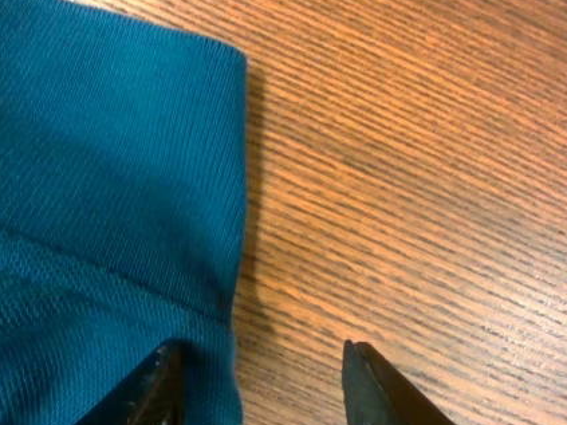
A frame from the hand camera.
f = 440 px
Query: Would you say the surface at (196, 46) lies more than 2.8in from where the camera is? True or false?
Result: true
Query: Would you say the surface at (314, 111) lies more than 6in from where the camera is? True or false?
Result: false
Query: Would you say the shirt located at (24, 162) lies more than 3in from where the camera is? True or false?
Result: true
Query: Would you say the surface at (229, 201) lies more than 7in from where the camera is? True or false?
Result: false
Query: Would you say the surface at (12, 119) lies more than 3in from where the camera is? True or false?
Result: true
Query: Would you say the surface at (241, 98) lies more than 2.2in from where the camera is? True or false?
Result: true
